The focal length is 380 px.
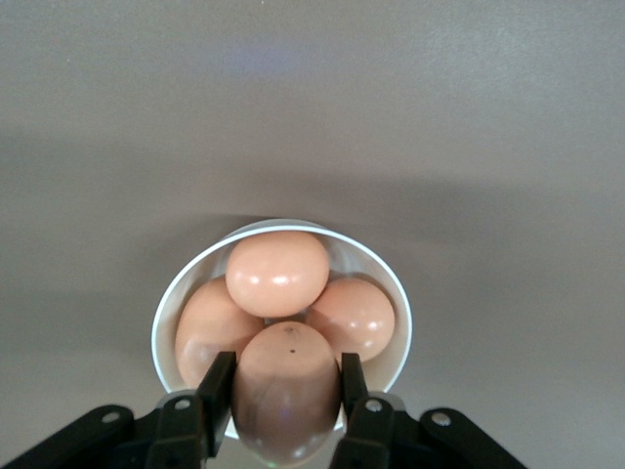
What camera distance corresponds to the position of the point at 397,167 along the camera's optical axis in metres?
0.197

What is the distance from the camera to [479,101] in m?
0.190

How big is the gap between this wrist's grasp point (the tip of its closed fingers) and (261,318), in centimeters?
3.0

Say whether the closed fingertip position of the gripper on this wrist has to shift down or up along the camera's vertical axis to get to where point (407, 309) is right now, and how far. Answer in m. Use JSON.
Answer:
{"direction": "up", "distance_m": 0.025}

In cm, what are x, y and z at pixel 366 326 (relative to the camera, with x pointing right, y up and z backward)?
(2.4, -4.2, -17.4)

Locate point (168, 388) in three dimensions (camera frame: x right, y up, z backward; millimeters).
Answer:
(-66, -69, -169)

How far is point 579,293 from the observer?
0.789ft

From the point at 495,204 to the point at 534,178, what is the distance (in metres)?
0.025

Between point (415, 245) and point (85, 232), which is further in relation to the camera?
point (415, 245)

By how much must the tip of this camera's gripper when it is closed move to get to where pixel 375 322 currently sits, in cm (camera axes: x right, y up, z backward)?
(3.9, 1.9, -1.2)

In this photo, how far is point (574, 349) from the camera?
0.256m

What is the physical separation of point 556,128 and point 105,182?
0.233 m

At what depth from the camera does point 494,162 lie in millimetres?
202

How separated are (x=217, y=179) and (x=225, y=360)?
0.286 ft

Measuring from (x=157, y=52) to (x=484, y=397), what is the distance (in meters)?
0.286

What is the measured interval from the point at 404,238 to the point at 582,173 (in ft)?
0.352

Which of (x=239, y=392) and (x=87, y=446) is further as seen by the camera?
(x=239, y=392)

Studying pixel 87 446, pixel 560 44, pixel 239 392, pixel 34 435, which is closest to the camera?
pixel 87 446

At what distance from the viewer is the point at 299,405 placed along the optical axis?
122 mm

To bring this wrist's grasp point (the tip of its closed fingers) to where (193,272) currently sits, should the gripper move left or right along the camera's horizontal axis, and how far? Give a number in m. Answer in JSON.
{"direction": "left", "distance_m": 0.045}

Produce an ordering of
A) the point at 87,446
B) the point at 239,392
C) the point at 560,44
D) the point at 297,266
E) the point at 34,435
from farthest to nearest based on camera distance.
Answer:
the point at 34,435 > the point at 560,44 > the point at 297,266 > the point at 239,392 > the point at 87,446

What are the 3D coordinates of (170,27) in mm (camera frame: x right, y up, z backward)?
(-63, 90, -162)

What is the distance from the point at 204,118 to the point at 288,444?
5.55 inches

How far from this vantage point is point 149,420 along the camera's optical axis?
115 mm

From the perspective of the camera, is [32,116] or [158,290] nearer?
[32,116]

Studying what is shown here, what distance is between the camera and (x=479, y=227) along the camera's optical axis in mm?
215

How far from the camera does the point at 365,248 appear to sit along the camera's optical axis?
0.181 metres
